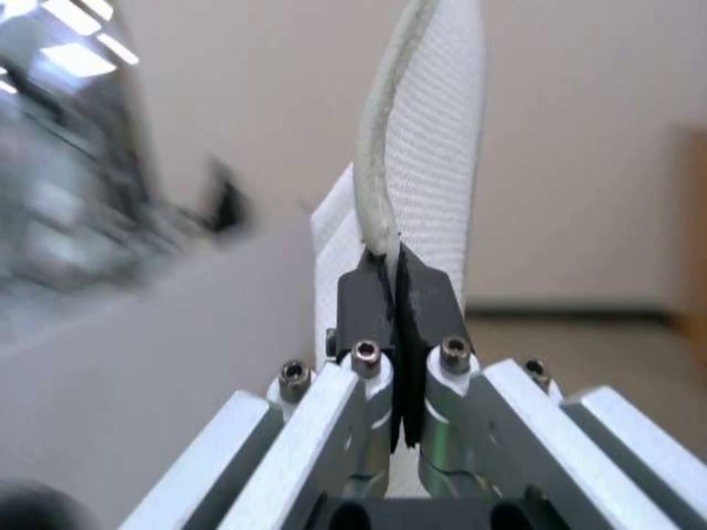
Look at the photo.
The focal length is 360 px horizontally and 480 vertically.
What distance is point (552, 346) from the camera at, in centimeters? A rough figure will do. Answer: 115 centimeters
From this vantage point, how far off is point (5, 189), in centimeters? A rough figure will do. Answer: 122 centimeters
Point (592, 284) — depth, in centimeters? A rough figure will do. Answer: 117 centimeters
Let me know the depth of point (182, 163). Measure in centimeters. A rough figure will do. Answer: 203 centimeters
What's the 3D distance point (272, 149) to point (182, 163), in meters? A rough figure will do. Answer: 0.69 meters
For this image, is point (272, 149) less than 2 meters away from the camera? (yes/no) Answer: yes
